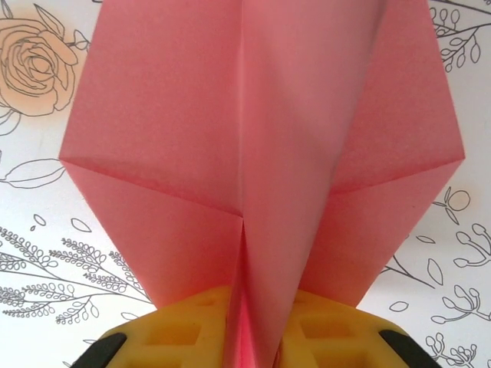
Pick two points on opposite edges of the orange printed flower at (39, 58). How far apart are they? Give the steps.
Actual span ≈ 2.5 cm
Opposite edges: (39, 21), (39, 115)
Span in pixels = 115 - 21 = 94 px
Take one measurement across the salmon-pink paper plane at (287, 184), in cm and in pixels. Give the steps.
Actual span ≈ 10.4 cm
Opposite edges: (76, 184), (443, 184)
Span in pixels = 443 - 76 = 367 px
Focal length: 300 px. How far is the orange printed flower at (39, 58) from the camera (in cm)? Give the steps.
Distance from the camera = focal length * actual span / span in pixels = 300 * 2.5 / 94 = 8.0 cm
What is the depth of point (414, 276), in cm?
10.1
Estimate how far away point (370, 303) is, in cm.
10.4
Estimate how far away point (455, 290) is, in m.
0.103
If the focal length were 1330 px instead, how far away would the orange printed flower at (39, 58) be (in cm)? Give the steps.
Distance from the camera = focal length * actual span / span in pixels = 1330 * 2.5 / 94 = 35.4 cm
